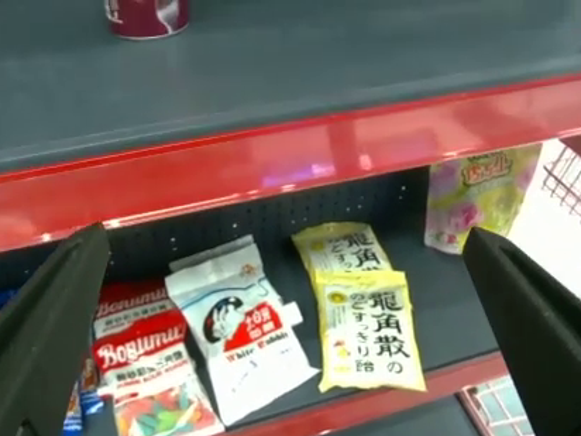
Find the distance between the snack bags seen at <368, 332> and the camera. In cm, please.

62.8 cm, roughly.

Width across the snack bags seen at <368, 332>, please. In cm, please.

Just about 12.2 cm.

